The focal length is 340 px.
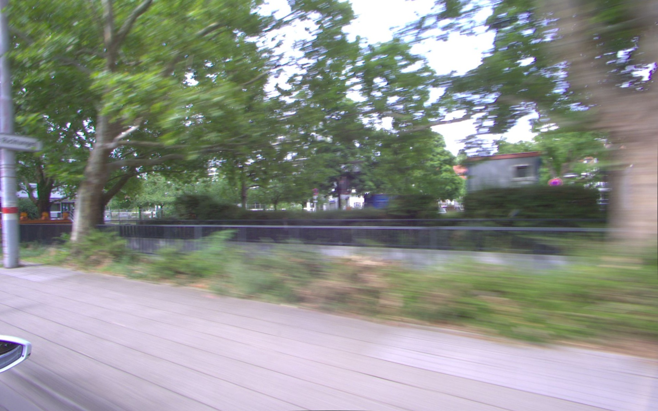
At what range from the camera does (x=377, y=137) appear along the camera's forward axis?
1106 cm

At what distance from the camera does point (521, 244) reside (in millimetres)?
9600

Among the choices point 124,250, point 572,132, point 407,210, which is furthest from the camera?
point 407,210

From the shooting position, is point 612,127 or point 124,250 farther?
point 124,250

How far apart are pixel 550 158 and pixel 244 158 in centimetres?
2010

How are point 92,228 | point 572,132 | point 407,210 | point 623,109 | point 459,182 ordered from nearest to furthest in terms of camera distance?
point 623,109
point 572,132
point 92,228
point 407,210
point 459,182

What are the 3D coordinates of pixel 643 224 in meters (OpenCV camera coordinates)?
(3.11, 0.12, 3.33)

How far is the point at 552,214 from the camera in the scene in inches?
354

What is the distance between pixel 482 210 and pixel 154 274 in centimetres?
917

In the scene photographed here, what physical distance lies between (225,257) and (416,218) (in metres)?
7.71

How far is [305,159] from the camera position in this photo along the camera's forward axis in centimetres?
1271

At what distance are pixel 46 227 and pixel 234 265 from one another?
11982mm

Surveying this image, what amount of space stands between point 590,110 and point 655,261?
79.3 inches

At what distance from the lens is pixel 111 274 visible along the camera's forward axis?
23.2ft

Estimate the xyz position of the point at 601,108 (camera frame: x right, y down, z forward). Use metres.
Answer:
(2.74, -1.00, 3.38)

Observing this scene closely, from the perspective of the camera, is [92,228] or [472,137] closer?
[92,228]

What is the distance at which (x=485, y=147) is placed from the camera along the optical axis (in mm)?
11523

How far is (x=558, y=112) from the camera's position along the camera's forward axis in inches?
174

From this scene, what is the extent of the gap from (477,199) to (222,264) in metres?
8.13

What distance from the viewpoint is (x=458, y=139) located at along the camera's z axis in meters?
11.9

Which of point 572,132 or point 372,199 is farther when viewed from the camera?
point 372,199

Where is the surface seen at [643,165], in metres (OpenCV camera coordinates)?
(3.13, -0.45, 3.35)

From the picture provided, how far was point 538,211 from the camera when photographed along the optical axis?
9.21 metres
